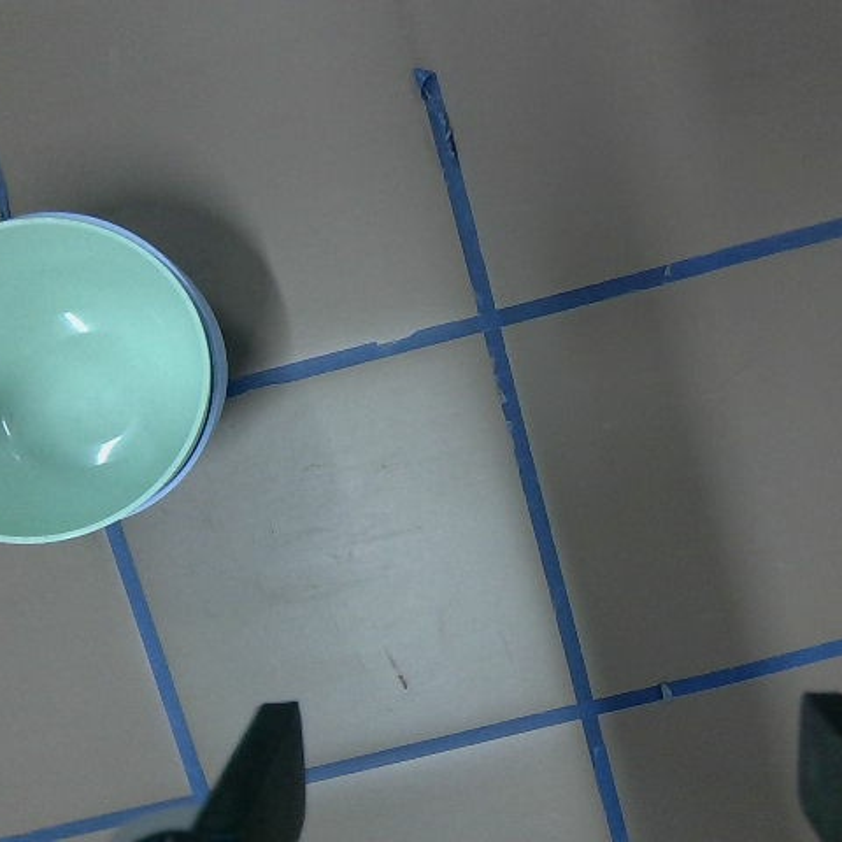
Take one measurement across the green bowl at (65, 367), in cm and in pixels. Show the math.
True size ~ 15.0 cm
Edges: (64, 220), (64, 537)
Apparent size = 537 - 220 = 317 px
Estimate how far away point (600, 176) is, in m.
0.435
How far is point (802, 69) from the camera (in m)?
0.426
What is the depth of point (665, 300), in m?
0.445
